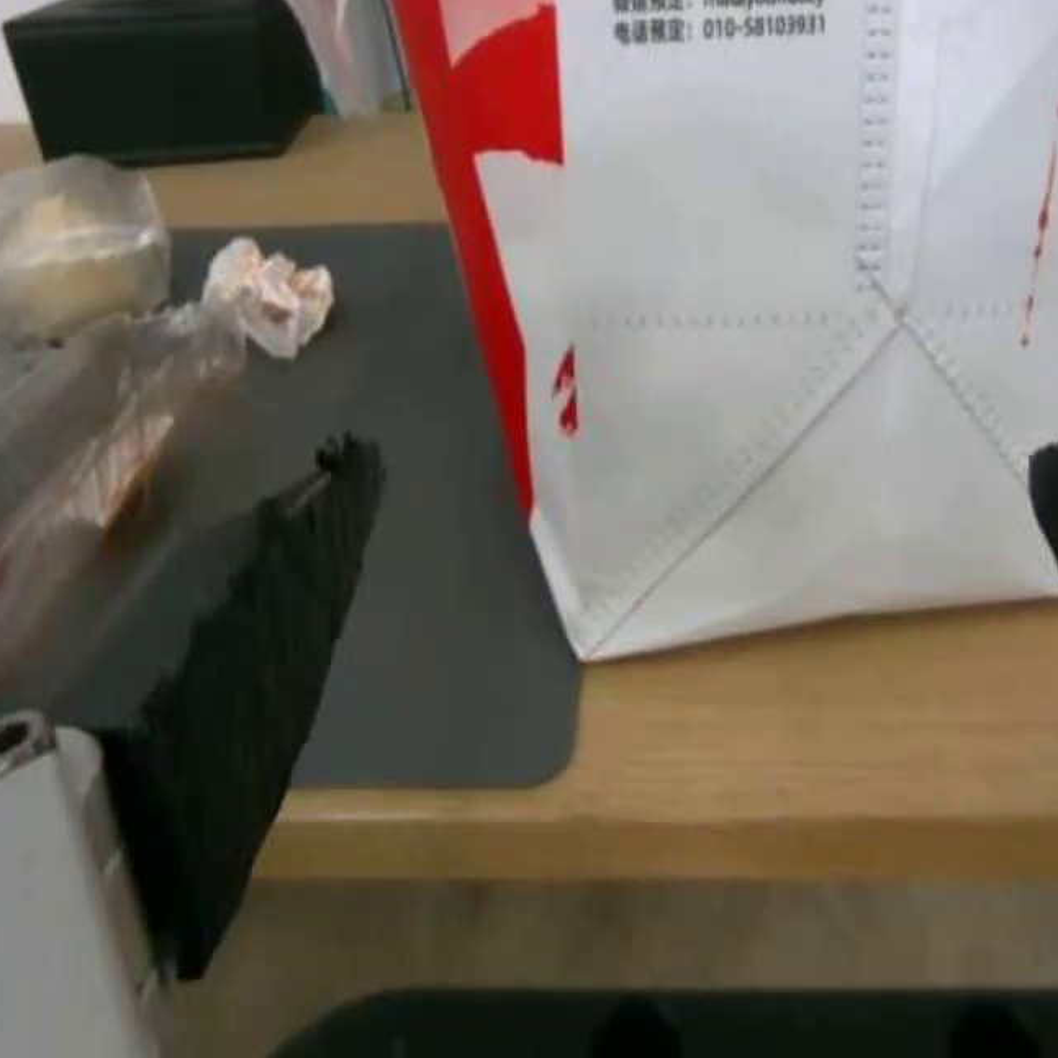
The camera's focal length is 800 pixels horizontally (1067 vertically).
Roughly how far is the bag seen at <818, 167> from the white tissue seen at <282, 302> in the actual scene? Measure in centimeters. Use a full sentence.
The distance separating the bag seen at <818, 167> and the white tissue seen at <282, 302> is roughly 34.9 centimeters.
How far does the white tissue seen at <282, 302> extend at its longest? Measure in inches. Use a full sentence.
The longest measurement of the white tissue seen at <282, 302> is around 3.1 inches.
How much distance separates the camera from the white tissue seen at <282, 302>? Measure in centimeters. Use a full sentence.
Relative to the camera, the white tissue seen at <282, 302> sits at a depth of 46.2 centimeters.
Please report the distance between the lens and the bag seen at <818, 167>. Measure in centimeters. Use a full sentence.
The bag seen at <818, 167> appears at a camera distance of 23.0 centimeters.
